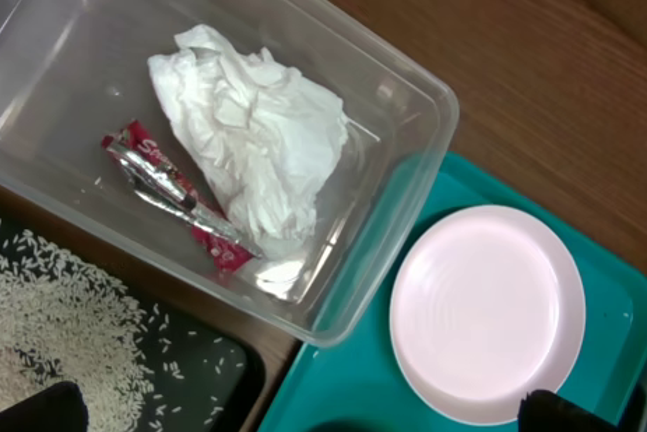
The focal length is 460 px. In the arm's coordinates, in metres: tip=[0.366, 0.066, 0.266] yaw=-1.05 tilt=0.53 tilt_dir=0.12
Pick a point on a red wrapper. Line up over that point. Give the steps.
Red wrapper: pixel (229, 255)
Spot straight below the gripper: (237, 312)
Offset right in the image ≈ 0.000 m
Offset up in the image ≈ 0.034 m
Image right, in the arm's axes = (cos(yaw), sin(yaw)) = (cos(-1.05), sin(-1.05)) = (0.498, -0.867)
Image up, in the arm's axes = (-sin(yaw), cos(yaw)) = (0.867, 0.498)
Move = offset right × image right + offset up × image up = 0.000 × (0.498, -0.867) + 0.034 × (0.867, 0.498) = (0.029, 0.017) m
Target = tip + move = (0.366, 0.066) + (0.029, 0.017) = (0.395, 0.083) m
Distance to move = √(0.029² + 0.017²) = 0.034 m
Lined up to begin with (within 0.02 m)? 0.034 ≥ 0.02, so no
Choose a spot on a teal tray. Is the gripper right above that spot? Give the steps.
Teal tray: pixel (345, 394)
Spot straight below the gripper: (237, 312)
Offset right in the image ≈ 0.097 m
Offset up in the image ≈ -0.081 m
Image right, in the arm's axes = (cos(yaw), sin(yaw)) = (cos(-1.05), sin(-1.05)) = (0.498, -0.867)
Image up, in the arm's axes = (-sin(yaw), cos(yaw)) = (0.867, 0.498)
Move = offset right × image right + offset up × image up = 0.097 × (0.498, -0.867) + (-0.081) × (0.867, 0.498) = (-0.022, -0.124) m
Target = tip + move = (0.366, 0.066) + (-0.022, -0.124) = (0.344, -0.058) m
Distance to move = √((-0.022)² + (-0.124)²) = 0.126 m
Lined up (within 0.02 m)? 0.126 ≥ 0.02, so no
